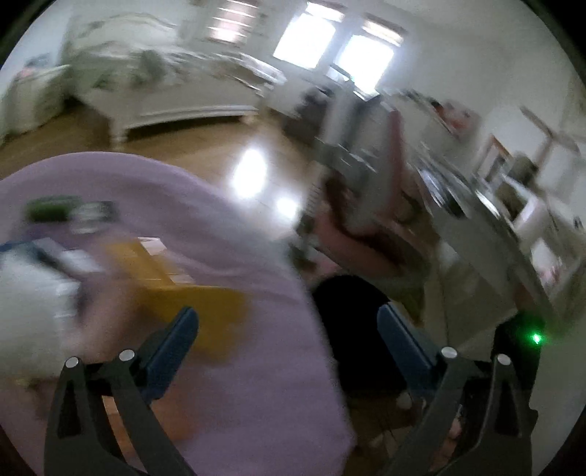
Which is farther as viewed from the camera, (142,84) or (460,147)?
(460,147)

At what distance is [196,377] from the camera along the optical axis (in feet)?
0.456

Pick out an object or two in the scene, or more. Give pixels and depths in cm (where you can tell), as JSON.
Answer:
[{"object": "wooden floor", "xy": [205, 154], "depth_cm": 152.2}, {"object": "pink chair", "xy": [370, 220]}, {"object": "black trash bin", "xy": [348, 304], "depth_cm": 49.6}]

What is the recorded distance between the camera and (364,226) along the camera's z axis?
613mm

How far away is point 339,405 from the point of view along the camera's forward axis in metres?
0.161

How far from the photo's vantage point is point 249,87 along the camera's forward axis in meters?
1.886

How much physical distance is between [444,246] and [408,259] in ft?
3.399

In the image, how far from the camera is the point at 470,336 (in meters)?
0.593

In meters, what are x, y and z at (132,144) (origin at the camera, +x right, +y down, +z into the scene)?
(-1.130, -0.739, 1.234)

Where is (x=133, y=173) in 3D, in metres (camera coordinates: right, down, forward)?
(-0.214, -0.101, 0.249)

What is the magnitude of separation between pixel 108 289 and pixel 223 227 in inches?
5.80

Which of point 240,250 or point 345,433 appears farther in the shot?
point 240,250

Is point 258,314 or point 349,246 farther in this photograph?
point 349,246

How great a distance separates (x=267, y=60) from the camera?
2.748m

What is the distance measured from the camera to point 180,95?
4.188 feet

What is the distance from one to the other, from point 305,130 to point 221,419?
283.5 centimetres

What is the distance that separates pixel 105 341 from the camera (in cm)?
11.7

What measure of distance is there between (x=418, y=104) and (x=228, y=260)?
7.826 feet
